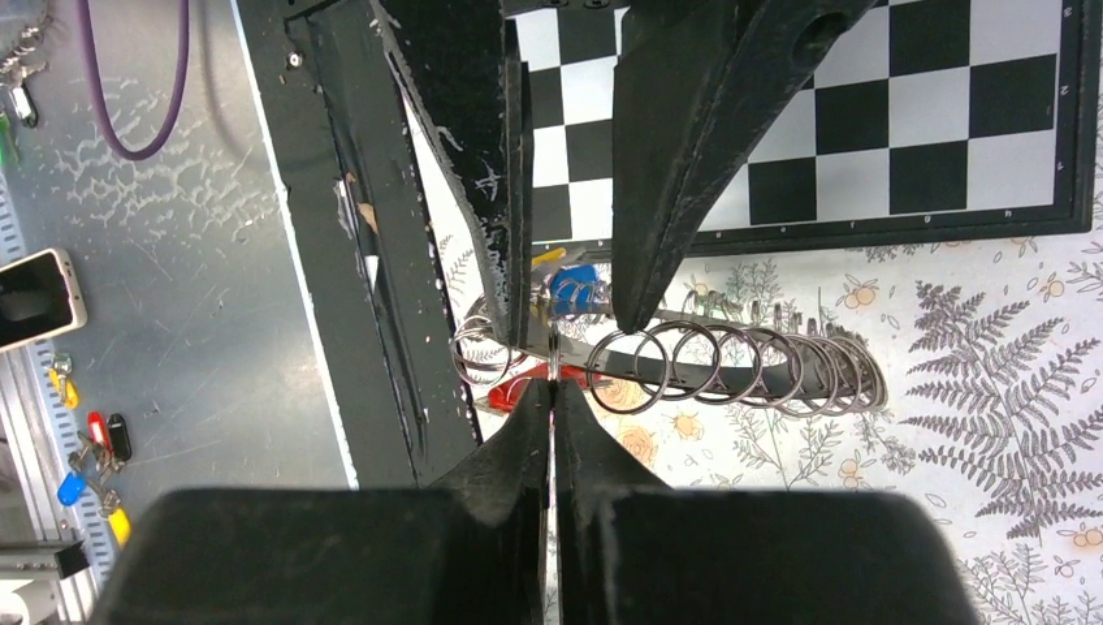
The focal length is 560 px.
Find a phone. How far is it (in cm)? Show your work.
Location: (43, 313)
Edge pixels: (21, 259), (45, 338)
Size in pixels = √((45 − 21)² + (338 − 259)²) = 83 px
Actual size ≈ 8.0 cm
Distance = focal length × actual size / size in pixels = 560 × 8.0 / 83 = 54.0 cm
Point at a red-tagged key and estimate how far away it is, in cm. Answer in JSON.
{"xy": [98, 426], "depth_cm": 56.0}
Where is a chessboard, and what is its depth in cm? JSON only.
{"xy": [921, 149], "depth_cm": 28.9}
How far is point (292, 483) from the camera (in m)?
0.491
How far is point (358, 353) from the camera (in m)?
0.446
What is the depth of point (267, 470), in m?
0.499
